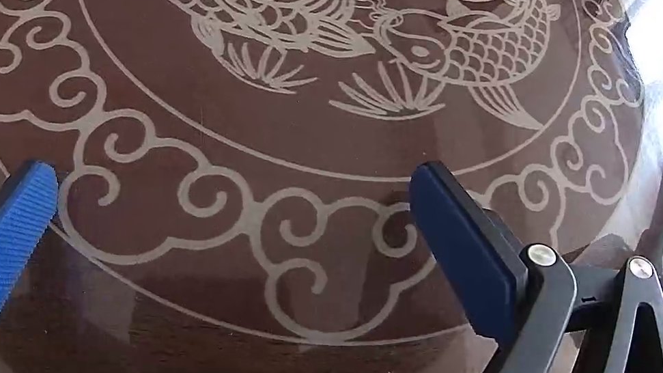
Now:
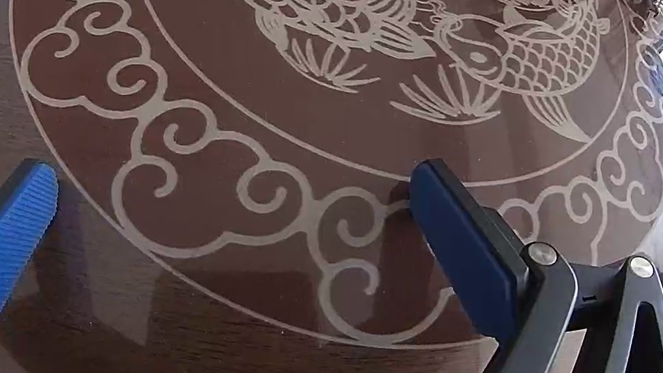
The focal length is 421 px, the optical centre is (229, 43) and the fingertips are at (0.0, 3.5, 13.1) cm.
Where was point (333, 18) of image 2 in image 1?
[269, 21]
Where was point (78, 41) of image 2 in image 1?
[21, 56]
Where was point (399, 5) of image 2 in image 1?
[337, 4]
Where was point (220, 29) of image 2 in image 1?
[157, 38]
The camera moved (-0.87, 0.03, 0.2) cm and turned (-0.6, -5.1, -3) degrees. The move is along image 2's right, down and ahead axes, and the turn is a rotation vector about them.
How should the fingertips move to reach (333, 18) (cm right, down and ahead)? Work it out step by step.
In image 1: (269, 21)
Lens distortion: small
Without the rotation = (269, 21) rotated by (0.6, 5.1, 3) degrees = (308, 19)
Shift in x = 308 - 333 = -25 px
Pixels from centre = 308 - 229 = 79 px
Depth = (focal length * move right - pixels from centre * move ahead) / shift = (421 * (-0.87) - 79 * 0.2) / (-25) = (-366.27 - 15.8) / (-25) = -382.07 / (-25) = 15.3 cm
Right of the camera = (x - centre x) * depth / focal length = (333 - 229) * 15.3 / 421 = 3.8 cm
Down from the camera = (y - centre y) * depth / focal length = (18 - 43) * 15.3 / 421 = -0.9 cm
From the fingertips = (right, down, depth) - fingertips = (3.8, -0.9, 15.3) - (0.0, 3.5, 13.1) = (3.8, -4.4, 2.2) cm
Between the fingers? no
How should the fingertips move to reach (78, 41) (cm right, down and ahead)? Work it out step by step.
In image 1: (21, 56)
Lens distortion: too large to triangulate
Depth by eye: about 14.1 cm
Right of the camera: about -5.3 cm
Down from the camera: about -0.1 cm
From the fingertips = (right, down, depth) - fingertips = (-5.3, -0.1, 14.1) - (0.0, 3.5, 13.1) = (-5.3, -3.6, 1.0) cm
Between the fingers? no
